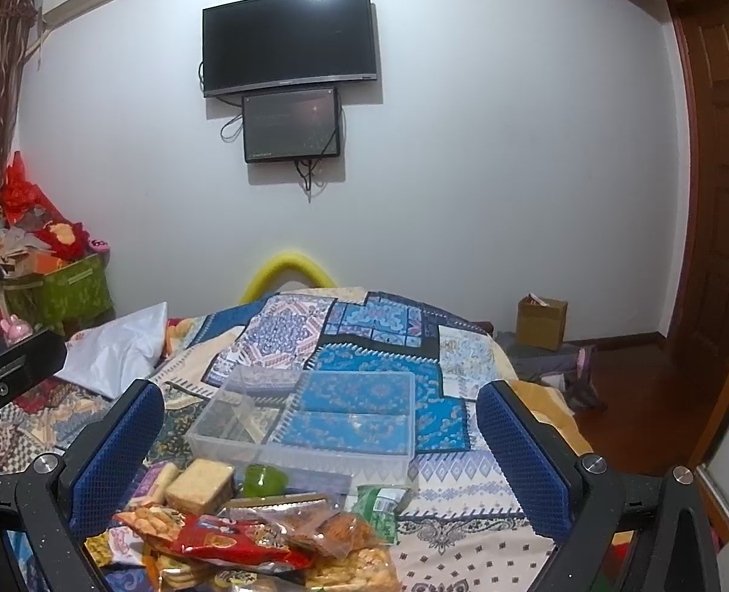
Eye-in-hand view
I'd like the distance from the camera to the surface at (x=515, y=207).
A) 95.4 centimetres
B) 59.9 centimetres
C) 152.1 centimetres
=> C) 152.1 centimetres
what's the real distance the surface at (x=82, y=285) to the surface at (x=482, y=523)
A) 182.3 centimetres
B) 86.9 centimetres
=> A) 182.3 centimetres
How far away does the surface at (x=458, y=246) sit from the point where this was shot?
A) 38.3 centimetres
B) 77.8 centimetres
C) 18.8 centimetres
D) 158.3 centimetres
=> D) 158.3 centimetres
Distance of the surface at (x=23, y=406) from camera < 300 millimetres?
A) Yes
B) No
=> B) No
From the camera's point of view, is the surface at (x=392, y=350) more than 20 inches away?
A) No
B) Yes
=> B) Yes
